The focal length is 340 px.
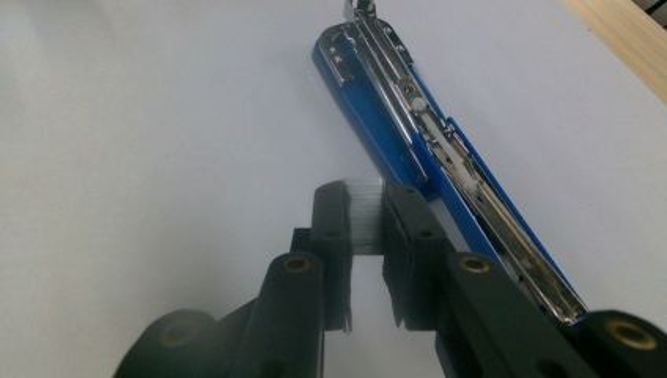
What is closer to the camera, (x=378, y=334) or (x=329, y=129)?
(x=378, y=334)

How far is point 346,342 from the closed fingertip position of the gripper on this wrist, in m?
0.085

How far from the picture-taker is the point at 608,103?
23.7 cm

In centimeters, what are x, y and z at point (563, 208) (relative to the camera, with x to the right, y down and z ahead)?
(13.7, 1.2, 20.1)

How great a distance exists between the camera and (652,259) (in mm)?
192

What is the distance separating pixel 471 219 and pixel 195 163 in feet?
0.498

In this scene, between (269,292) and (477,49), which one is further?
(477,49)

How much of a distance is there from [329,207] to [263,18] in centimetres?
21.3

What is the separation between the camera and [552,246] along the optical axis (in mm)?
191

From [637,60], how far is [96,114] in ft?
1.362

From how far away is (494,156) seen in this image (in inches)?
8.40

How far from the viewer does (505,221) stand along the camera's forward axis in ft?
0.515

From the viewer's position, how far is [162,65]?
22.5cm

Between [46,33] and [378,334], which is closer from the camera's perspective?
[378,334]

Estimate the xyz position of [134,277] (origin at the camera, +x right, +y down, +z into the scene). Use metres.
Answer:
(-0.099, 0.045, 0.169)

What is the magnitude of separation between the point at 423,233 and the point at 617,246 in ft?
0.615

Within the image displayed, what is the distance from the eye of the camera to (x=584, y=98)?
0.237 meters

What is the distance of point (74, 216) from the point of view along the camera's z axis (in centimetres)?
17.9

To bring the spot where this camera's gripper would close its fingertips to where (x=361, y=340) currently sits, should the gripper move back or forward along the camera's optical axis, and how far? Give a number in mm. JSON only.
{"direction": "forward", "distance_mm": 52}

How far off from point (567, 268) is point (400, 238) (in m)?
0.160

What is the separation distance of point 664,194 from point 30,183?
1.214ft

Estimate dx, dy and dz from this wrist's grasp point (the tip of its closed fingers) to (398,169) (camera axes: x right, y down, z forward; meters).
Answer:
(0.028, -0.017, 0.080)

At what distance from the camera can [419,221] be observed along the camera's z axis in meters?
0.078

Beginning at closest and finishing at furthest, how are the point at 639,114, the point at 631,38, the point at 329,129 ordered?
the point at 329,129 < the point at 639,114 < the point at 631,38

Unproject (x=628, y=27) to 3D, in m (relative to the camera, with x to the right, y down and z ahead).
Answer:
(0.264, -0.143, 0.304)

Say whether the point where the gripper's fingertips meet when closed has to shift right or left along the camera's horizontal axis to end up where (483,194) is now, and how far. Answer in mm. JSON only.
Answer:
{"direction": "right", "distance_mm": 64}

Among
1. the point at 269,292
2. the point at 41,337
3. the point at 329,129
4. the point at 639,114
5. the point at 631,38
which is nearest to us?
the point at 269,292
